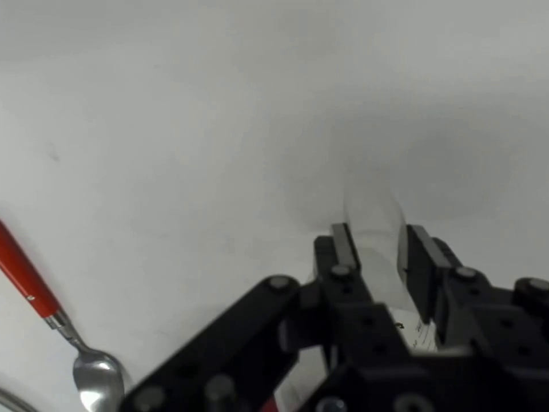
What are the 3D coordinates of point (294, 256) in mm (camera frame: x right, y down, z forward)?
(15, 37, 309)

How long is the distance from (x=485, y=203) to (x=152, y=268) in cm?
24.4

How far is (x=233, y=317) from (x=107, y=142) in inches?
7.97

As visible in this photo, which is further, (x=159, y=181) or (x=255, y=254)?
(x=255, y=254)

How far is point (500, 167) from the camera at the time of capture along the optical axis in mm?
275

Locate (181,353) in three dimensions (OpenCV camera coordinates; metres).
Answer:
(-0.021, 0.033, 0.096)

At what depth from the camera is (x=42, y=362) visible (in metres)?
0.350

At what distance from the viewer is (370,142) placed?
0.270 metres

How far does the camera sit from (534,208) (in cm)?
28.7

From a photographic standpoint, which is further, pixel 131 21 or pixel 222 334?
pixel 131 21

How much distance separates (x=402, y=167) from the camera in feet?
0.907

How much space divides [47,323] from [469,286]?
0.320 meters

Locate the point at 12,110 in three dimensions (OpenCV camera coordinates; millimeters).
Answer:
(-158, -58, 263)

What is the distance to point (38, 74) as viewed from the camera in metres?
0.254

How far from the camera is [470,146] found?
0.882 ft

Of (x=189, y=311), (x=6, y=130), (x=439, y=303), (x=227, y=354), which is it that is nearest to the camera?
(x=227, y=354)

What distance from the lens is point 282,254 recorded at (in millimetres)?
309

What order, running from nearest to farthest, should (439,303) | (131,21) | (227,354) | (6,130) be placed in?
(227,354) → (439,303) → (131,21) → (6,130)

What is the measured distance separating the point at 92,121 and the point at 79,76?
27 millimetres

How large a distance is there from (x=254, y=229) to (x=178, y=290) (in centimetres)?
8.0

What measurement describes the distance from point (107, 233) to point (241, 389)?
234 millimetres

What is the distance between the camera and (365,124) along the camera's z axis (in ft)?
0.868

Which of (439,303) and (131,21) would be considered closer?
(439,303)
